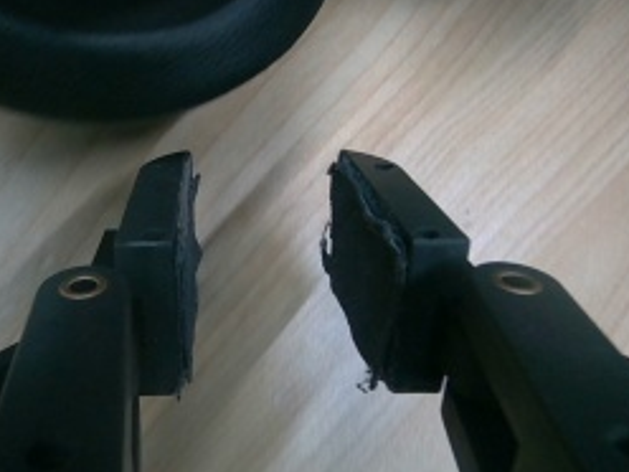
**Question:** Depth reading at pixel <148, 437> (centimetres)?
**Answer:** Approx. 10.4 cm

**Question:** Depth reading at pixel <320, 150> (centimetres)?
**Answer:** Approx. 12.6 cm

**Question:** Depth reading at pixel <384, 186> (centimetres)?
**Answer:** Approx. 9.1 cm

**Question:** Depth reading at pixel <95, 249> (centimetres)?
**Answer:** Approx. 10.7 cm

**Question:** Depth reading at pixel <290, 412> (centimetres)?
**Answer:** Approx. 11.4 cm

